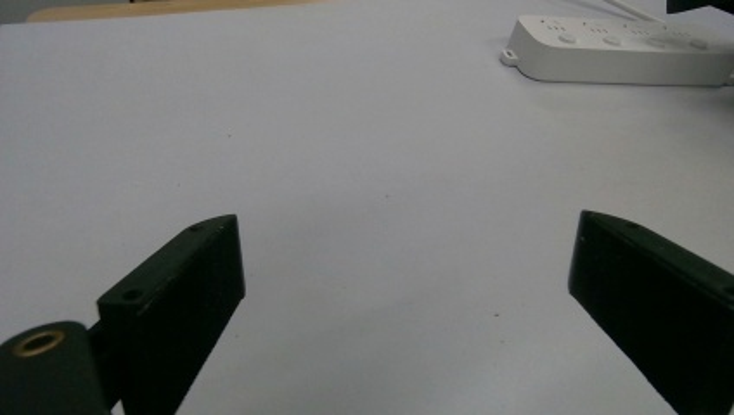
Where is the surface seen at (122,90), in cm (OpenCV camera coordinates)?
(-17.3, -8.3, 26.5)

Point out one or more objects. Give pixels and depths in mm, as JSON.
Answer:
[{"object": "power strip", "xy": [620, 59], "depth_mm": 317}]

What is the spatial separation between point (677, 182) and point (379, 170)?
196 millimetres

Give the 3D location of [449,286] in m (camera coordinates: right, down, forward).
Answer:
(0.039, 0.037, 0.175)

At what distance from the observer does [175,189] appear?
204 millimetres

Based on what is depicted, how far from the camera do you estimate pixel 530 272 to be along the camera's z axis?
7.25 inches

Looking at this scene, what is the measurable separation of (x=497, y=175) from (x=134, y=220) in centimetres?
20.5

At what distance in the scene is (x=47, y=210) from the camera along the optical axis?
0.19 m

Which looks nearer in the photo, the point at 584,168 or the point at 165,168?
the point at 165,168

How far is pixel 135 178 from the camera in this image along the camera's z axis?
0.21m

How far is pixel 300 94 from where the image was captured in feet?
0.92

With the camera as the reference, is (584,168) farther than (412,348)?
Yes

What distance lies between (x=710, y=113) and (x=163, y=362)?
42.1 centimetres

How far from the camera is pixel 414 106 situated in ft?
0.92

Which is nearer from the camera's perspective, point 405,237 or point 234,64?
point 405,237

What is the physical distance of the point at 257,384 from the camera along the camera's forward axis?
13.9 cm

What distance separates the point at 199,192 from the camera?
20.3 centimetres

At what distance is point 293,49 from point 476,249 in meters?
0.24
